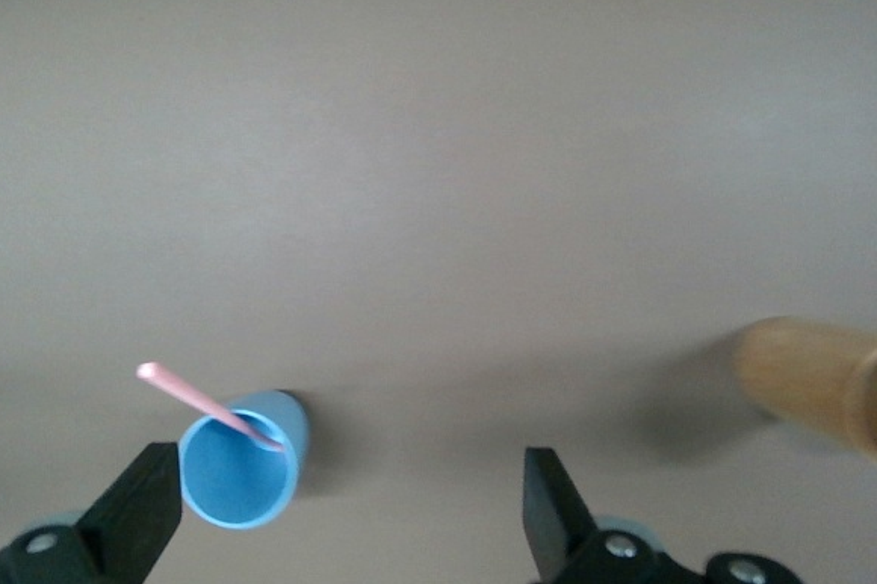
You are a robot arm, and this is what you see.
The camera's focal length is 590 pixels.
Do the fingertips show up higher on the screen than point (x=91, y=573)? yes
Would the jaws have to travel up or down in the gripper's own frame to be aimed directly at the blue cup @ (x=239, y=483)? down
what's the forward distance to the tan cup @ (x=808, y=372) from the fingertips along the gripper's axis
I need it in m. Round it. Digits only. 0.22
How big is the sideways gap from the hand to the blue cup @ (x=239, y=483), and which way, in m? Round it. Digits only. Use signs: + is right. -0.10
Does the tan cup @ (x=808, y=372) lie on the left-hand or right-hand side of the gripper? right
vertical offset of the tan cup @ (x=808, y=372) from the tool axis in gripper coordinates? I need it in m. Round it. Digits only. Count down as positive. 0.05
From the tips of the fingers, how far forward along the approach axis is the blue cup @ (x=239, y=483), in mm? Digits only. 237
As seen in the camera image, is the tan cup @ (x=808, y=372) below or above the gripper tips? above
